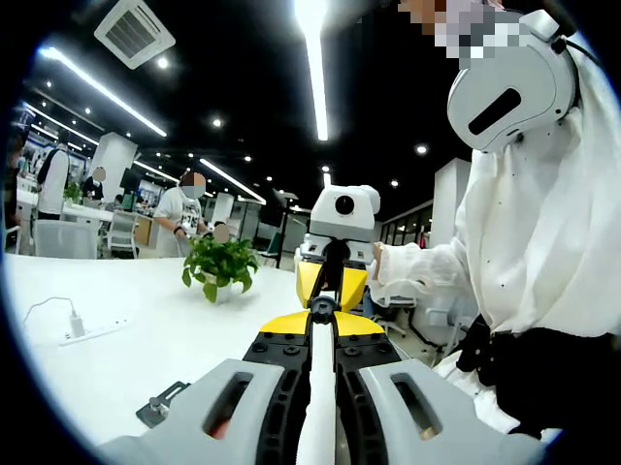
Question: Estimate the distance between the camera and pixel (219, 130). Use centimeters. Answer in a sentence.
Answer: The scene depth at pixel (219, 130) is 376 centimetres.

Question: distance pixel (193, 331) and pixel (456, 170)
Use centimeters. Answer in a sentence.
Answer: The straight-line distance between pixel (193, 331) and pixel (456, 170) is 359 centimetres.

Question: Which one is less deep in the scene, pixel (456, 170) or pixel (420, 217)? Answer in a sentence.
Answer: Between pixel (456, 170) and pixel (420, 217), the one more in the foreground is pixel (456, 170).

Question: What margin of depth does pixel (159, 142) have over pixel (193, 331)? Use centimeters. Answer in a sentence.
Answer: Pixel (159, 142) is farther from the camera than pixel (193, 331) by 366 centimetres.

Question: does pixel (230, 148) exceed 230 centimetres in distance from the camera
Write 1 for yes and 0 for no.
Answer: 1

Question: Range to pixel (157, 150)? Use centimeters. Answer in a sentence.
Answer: Looking through the camera, pixel (157, 150) is about 426 centimetres away.

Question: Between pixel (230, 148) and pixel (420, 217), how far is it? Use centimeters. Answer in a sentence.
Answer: The 3D distance between pixel (420, 217) and pixel (230, 148) comes to 497 centimetres.

